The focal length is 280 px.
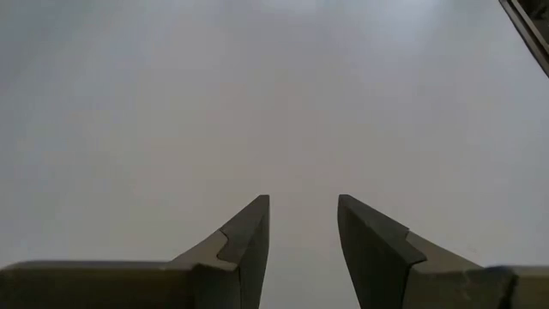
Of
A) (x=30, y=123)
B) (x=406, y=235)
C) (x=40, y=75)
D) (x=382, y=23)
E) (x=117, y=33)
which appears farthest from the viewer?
(x=382, y=23)

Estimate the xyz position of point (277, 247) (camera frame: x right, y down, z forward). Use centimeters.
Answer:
(0.0, 4.8, 14.9)

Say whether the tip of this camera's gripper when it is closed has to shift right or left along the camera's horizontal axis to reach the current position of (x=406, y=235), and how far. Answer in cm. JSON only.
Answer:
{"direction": "right", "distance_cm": 2.3}

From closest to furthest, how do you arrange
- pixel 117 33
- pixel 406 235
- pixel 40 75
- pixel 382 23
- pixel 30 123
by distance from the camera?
1. pixel 406 235
2. pixel 30 123
3. pixel 40 75
4. pixel 117 33
5. pixel 382 23

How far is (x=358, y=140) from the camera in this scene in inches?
7.62

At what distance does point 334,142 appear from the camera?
7.54 inches

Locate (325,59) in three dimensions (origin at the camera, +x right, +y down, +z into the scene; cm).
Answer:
(4.3, -8.6, 24.6)

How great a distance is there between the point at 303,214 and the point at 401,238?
93 millimetres

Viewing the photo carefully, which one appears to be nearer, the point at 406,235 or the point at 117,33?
the point at 406,235

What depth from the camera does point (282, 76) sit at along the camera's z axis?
0.229 m

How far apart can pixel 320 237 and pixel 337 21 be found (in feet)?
0.751

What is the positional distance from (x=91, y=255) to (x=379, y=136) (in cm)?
18.9

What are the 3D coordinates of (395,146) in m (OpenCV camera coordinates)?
(0.082, -0.008, 0.192)

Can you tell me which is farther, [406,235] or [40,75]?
[40,75]

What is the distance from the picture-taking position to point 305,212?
161 mm

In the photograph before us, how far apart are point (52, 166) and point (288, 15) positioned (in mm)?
243

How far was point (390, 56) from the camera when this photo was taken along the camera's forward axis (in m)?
0.252

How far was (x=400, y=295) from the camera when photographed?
0.062m

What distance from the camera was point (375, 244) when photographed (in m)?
0.073

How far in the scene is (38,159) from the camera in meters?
0.174

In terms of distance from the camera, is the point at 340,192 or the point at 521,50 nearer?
the point at 340,192

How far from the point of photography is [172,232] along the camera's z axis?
5.95 inches

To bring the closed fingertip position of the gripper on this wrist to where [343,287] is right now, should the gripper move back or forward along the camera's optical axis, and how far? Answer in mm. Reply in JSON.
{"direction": "forward", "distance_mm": 29}

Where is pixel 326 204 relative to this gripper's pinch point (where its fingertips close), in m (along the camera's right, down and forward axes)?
(0.019, 0.009, 0.055)

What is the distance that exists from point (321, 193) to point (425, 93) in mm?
131

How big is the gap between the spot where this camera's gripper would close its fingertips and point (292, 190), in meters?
0.060

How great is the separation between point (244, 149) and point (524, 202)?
7.04 inches
